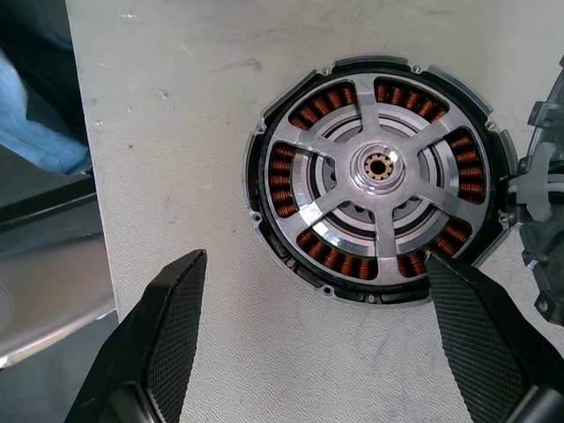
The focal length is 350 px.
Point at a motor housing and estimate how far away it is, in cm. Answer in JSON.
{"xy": [379, 176], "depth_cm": 12.1}
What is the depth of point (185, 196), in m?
0.152
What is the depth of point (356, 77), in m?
0.126
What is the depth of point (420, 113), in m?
0.124
